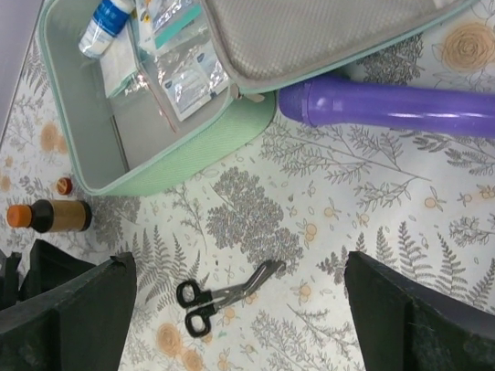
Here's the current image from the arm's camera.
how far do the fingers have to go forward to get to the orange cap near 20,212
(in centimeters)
Around 22.1 cm to go.

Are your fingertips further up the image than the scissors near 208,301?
Yes.

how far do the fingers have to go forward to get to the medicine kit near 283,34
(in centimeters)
Around 23.0 cm to go.

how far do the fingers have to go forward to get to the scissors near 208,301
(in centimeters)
Around 12.5 cm to go.

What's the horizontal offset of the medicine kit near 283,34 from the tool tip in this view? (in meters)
For the medicine kit near 283,34: 0.033 m to the right.

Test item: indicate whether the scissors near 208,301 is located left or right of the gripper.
My answer: left.

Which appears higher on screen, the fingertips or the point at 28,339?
The fingertips are higher in the picture.

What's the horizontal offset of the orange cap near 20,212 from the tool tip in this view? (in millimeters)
Estimate: 269 mm to the left.

